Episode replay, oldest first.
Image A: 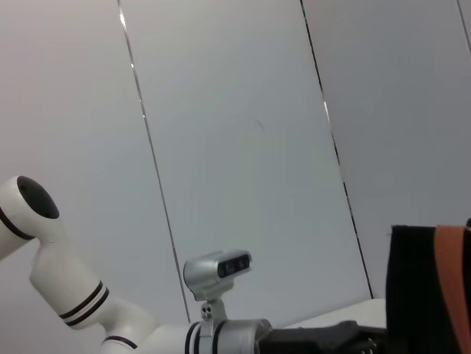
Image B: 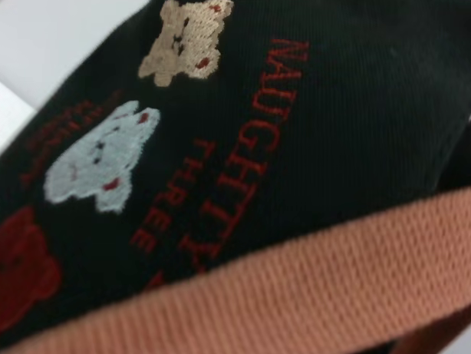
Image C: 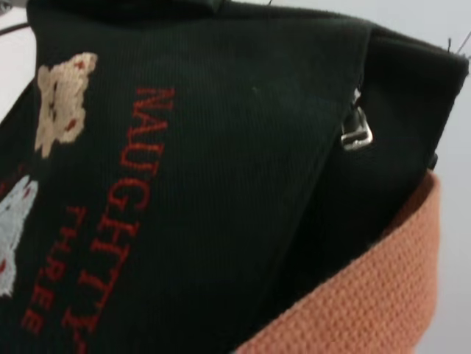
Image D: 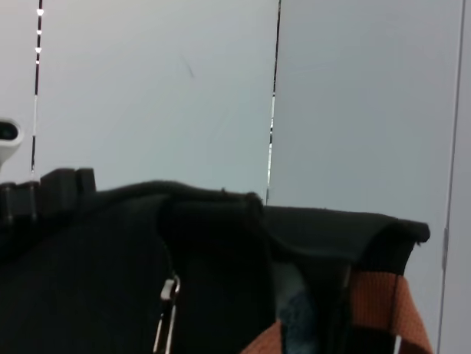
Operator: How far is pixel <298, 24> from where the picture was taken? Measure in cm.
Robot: Around 77.8 centimetres
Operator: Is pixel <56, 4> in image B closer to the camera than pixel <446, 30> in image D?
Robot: No
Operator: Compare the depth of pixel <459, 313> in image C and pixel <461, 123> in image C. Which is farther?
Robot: Pixel <461, 123> in image C
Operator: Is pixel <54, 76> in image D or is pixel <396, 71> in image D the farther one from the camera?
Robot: Pixel <54, 76> in image D
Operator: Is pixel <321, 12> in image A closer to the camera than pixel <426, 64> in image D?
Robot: No
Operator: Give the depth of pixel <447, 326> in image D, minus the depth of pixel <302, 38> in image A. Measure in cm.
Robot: -47.6 centimetres
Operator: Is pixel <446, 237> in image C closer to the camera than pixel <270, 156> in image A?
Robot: Yes
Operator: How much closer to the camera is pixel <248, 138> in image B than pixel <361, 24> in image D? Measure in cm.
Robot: 53.9 centimetres
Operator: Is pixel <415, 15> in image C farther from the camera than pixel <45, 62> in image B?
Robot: No
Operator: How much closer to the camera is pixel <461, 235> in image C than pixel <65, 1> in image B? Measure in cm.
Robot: 16.9 centimetres
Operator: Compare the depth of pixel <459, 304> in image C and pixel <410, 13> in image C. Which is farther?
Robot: Pixel <410, 13> in image C
